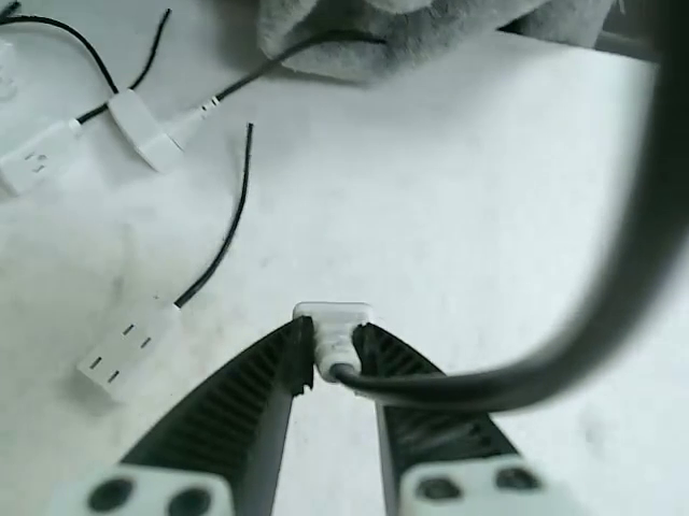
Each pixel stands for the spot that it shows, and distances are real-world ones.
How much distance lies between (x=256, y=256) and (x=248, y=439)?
8.46 inches

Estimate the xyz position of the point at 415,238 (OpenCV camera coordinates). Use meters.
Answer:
(0.049, -0.009, 0.316)

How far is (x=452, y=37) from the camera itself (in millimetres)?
323

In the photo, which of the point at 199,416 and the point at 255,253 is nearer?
the point at 199,416

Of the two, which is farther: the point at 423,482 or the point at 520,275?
the point at 520,275

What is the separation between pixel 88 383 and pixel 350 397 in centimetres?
14.1

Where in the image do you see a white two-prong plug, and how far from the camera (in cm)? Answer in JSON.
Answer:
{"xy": [332, 314], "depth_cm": 13.7}

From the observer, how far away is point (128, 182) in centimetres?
30.9

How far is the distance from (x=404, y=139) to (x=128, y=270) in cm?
20.0

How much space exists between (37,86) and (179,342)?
203 millimetres

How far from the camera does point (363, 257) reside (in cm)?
30.6

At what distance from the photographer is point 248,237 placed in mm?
303

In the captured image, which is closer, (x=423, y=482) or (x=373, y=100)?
(x=423, y=482)

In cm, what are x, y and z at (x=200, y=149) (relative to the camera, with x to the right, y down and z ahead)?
(-9.1, -6.7, 32.3)

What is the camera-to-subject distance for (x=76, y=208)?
29.9 cm

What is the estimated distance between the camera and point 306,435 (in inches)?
10.45

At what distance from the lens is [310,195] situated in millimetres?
318

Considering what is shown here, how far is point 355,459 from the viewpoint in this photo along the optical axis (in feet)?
0.867
